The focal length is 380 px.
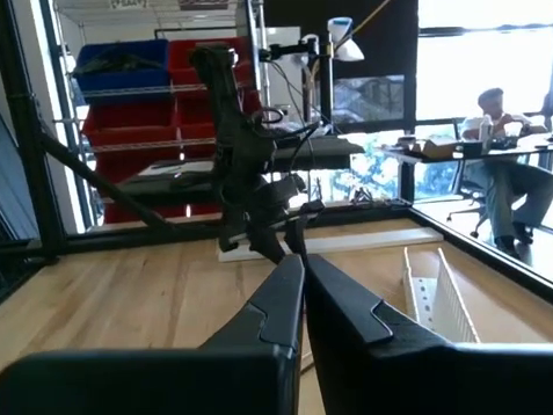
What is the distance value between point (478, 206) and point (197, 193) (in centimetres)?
249.3

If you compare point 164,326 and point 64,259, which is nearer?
point 164,326

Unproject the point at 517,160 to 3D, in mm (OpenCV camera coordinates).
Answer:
(1548, -301, 2432)

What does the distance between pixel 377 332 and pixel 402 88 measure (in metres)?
3.648

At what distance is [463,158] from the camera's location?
7.133ft

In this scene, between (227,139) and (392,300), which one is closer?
(392,300)

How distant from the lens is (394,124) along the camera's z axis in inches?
135.80

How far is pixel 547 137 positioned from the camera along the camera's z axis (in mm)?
2479

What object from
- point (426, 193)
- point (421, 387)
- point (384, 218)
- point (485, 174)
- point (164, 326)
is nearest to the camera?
point (421, 387)

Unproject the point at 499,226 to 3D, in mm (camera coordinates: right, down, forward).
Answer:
(1416, 122, 2410)

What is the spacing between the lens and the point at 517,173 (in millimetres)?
2401

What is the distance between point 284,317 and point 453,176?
128.52 inches

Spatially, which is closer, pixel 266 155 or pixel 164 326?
pixel 164 326

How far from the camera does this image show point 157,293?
1.757 feet

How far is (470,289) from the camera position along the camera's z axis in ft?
1.620

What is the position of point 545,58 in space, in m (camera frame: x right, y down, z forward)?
(2.425, -1.344, 3.417)

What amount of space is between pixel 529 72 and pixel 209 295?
4008mm

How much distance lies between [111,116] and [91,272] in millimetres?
1559

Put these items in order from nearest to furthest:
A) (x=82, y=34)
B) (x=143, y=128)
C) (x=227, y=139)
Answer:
(x=227, y=139), (x=143, y=128), (x=82, y=34)

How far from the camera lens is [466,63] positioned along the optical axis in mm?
3383

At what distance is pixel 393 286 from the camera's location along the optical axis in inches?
20.13

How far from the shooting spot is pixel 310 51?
51.57 inches
